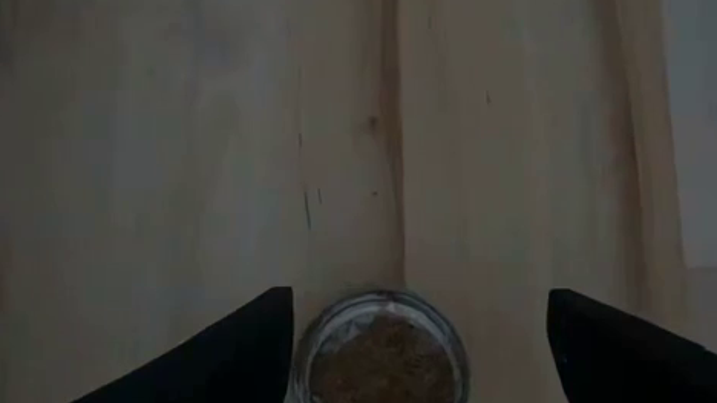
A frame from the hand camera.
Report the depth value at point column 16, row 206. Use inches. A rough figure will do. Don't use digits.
Seven inches.
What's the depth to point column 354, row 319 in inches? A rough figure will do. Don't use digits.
Four inches.
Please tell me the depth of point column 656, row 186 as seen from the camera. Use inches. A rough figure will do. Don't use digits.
Seven inches.
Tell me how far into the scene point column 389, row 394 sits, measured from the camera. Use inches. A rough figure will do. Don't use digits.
Four inches.
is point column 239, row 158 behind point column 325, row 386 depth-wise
Yes.
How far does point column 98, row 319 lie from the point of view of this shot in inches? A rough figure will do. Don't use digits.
Six inches.
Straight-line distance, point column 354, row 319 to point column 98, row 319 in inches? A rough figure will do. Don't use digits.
Four inches.
